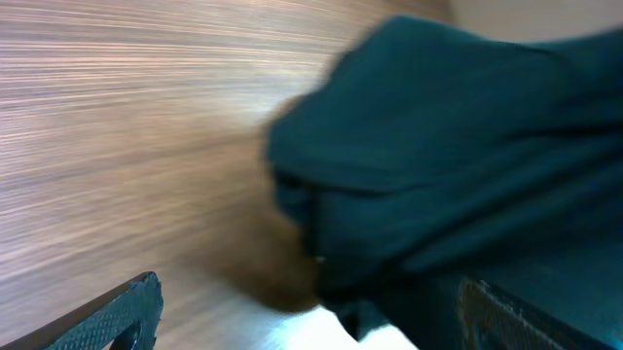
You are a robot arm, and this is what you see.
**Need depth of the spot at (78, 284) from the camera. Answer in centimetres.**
21 centimetres

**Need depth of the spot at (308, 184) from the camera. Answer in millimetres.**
207 millimetres

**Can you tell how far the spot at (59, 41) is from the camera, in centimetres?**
23 centimetres

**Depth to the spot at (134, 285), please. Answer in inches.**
3 inches

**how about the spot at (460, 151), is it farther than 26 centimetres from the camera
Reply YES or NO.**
NO

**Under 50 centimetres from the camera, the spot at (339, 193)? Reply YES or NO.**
YES

